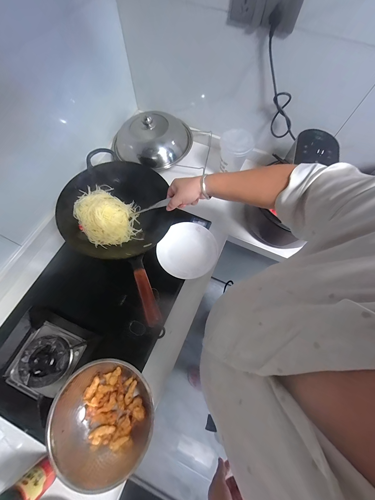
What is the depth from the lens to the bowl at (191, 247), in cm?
68.1
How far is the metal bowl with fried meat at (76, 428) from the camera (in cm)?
50.1
